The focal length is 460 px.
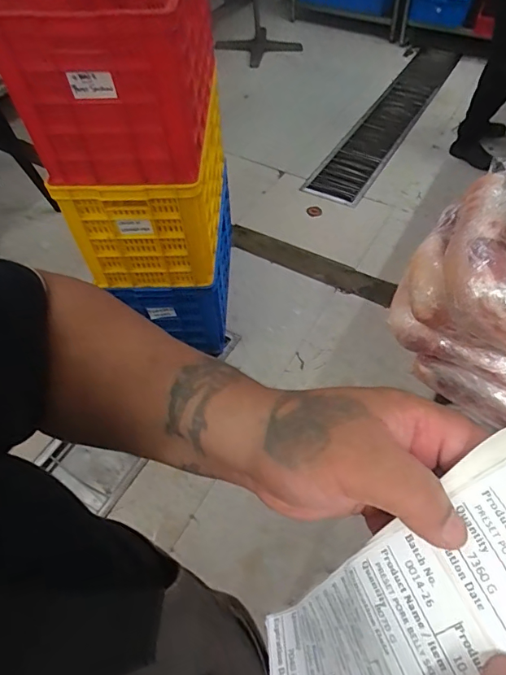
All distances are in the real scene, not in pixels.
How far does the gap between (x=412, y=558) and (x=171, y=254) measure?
1097mm

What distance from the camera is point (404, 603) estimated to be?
8.66 inches

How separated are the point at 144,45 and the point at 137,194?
33.0 cm

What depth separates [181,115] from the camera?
3.107 feet

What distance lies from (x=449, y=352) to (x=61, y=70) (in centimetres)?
80.2

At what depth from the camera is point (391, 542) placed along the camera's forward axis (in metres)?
0.227

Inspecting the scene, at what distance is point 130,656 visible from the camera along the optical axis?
0.226 metres

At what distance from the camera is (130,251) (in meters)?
1.210

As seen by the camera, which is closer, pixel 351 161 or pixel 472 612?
pixel 472 612

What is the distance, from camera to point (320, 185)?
7.221 feet

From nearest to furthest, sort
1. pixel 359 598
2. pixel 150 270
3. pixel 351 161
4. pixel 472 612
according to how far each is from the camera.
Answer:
pixel 472 612 → pixel 359 598 → pixel 150 270 → pixel 351 161

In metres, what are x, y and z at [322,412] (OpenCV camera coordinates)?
(0.033, 0.034, 0.218)

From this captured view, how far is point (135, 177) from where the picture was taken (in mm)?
1005

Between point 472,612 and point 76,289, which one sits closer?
point 472,612

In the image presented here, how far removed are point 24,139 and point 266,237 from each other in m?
1.195

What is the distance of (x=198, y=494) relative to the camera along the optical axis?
137.7 cm

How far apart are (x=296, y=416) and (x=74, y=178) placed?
977 mm

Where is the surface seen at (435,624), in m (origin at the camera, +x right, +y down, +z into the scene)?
(0.079, 0.123, 0.209)

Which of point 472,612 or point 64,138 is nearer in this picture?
point 472,612

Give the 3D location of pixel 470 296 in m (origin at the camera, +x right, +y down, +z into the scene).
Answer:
(0.164, -0.032, 0.339)

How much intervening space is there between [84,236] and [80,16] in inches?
22.43

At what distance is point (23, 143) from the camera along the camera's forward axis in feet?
6.605

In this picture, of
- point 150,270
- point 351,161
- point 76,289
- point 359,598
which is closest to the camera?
point 359,598
